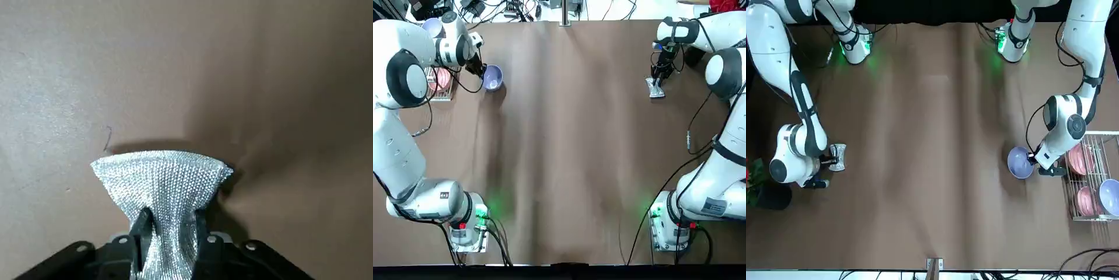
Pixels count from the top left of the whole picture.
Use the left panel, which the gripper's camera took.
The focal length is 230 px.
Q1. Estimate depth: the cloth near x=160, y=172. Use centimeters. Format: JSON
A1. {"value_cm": 14.0}

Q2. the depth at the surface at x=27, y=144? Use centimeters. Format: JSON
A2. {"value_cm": 16.2}

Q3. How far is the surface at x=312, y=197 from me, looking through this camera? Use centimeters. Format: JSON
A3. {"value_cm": 17.2}

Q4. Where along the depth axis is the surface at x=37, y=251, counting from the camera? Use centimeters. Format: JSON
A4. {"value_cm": 22.2}

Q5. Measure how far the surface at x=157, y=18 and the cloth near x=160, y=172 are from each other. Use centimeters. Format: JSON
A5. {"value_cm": 8.7}

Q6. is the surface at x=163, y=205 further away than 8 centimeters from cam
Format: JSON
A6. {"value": true}

